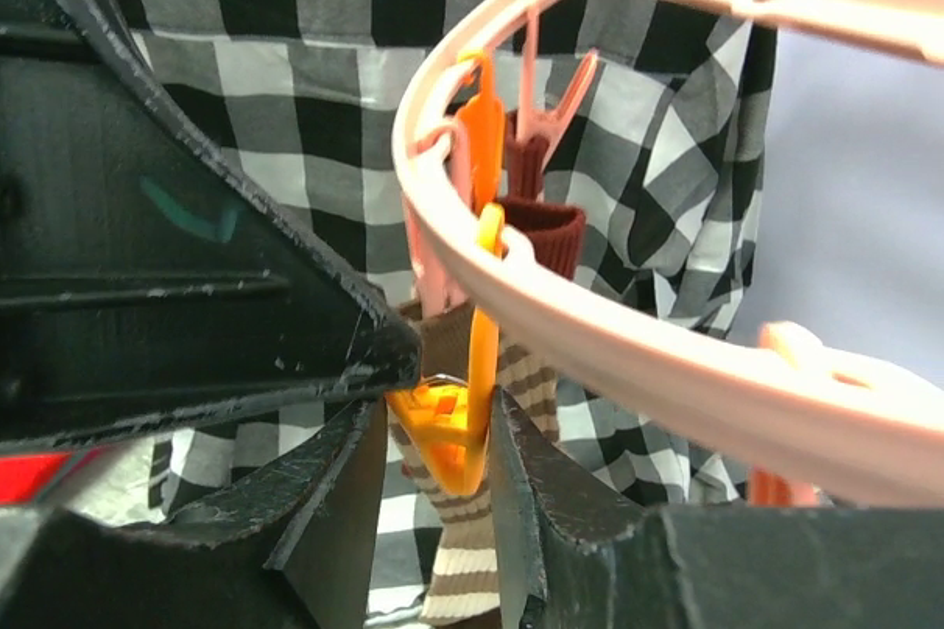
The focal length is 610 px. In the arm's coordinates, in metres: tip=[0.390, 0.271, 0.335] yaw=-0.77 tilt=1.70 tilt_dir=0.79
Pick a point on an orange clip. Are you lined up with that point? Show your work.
Orange clip: pixel (443, 414)
Going straight down, the gripper lands at: (435, 408)
Gap right in the picture: about 0.001 m
Gap up in the picture: about 0.000 m
Picture right, in the arm's axes = (cos(yaw), sin(yaw)) = (cos(-0.77), sin(-0.77)) = (0.718, -0.696)
Picture up, in the arm's axes = (-sin(yaw), cos(yaw)) = (0.696, 0.718)
Move = gap right * picture right + gap up * picture up = 0.001 * (0.718, -0.696) + 0.000 * (0.696, 0.718) = (0.001, -0.001) m
Target = tip + move = (0.390, 0.271) + (0.001, -0.001) = (0.391, 0.270) m
Length of the move = sqrt(0.001^2 + (-0.001)^2) = 0.001 m
Lined up (within 0.02 m)? 0.001 < 0.02, so yes
